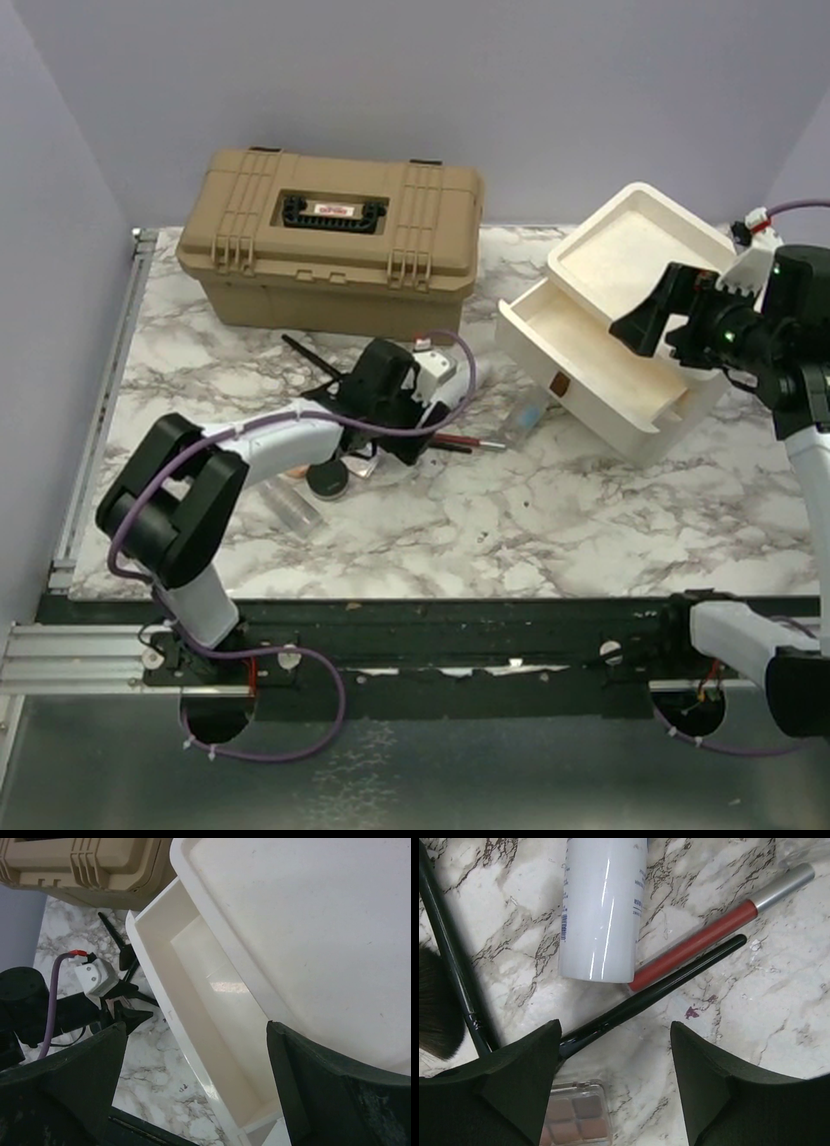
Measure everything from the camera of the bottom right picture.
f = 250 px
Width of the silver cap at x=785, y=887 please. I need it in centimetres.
1.2 cm

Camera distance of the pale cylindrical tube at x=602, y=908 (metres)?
0.124 m

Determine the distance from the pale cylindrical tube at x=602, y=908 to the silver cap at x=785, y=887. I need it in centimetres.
11.9 cm

